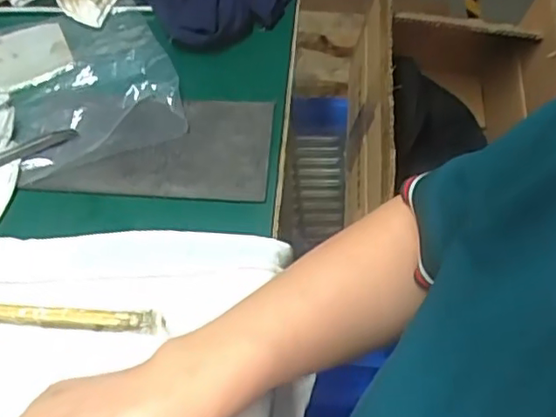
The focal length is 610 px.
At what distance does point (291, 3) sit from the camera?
24.72 inches

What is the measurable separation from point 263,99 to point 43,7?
267 millimetres

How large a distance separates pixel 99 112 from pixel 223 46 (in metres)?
0.14

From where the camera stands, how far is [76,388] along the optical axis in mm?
319

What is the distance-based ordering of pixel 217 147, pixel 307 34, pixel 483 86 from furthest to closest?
1. pixel 307 34
2. pixel 483 86
3. pixel 217 147

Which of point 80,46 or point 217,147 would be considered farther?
point 80,46

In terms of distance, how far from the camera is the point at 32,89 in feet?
1.76

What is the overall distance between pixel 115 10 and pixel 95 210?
25.7cm

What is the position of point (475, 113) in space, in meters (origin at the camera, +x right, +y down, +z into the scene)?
(0.265, -0.128, 0.833)

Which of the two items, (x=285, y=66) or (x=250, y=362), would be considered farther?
(x=285, y=66)

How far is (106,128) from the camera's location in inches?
20.21

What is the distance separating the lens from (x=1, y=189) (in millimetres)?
461

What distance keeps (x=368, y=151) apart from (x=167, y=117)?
25.9cm

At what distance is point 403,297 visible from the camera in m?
0.37

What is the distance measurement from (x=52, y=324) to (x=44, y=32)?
1.083 ft

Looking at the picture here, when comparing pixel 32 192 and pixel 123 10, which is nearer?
pixel 32 192

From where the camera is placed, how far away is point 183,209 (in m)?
0.46

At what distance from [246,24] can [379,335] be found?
1.156 feet

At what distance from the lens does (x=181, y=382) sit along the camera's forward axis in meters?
0.31

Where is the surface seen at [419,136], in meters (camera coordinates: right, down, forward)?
(0.170, -0.087, 0.743)

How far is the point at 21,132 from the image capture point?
0.50 meters

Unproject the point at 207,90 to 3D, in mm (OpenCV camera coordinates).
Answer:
(-63, -105, 538)

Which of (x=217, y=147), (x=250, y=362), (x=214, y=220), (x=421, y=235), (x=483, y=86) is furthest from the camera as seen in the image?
(x=483, y=86)
